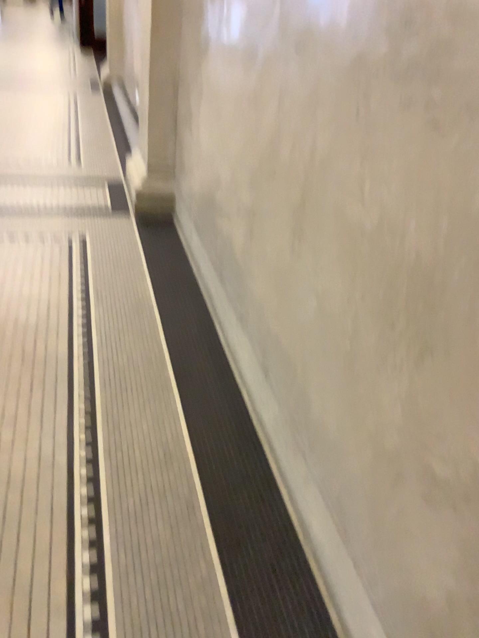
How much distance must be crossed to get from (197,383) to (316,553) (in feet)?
2.94

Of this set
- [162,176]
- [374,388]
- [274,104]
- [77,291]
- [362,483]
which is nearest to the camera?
[374,388]

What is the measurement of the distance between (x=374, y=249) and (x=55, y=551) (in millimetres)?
1214

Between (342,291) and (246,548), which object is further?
(246,548)

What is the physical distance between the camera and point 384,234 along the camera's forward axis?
44.2 inches

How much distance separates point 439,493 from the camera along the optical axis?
38.5 inches

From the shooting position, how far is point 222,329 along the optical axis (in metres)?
2.48

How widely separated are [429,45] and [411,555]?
3.22 ft

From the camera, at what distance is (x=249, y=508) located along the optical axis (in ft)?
5.64

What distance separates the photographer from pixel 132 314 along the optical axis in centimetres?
262

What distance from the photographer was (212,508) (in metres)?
1.70

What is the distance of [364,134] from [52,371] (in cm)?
158

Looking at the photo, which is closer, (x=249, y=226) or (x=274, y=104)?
(x=274, y=104)

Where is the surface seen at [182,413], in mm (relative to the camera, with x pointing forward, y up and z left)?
(2055, -376, 227)

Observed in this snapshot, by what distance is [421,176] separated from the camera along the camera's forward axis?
993 millimetres

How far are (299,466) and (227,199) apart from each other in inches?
47.3

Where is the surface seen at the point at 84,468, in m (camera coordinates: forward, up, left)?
(1.77, -0.51, 0.52)

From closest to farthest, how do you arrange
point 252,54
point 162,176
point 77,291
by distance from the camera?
point 252,54 < point 77,291 < point 162,176

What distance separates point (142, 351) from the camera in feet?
7.77

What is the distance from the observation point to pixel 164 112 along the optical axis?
3.46 m

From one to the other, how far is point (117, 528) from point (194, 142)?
207 cm

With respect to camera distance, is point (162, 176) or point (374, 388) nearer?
point (374, 388)

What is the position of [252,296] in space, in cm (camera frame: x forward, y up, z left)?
(202, 8, -4)
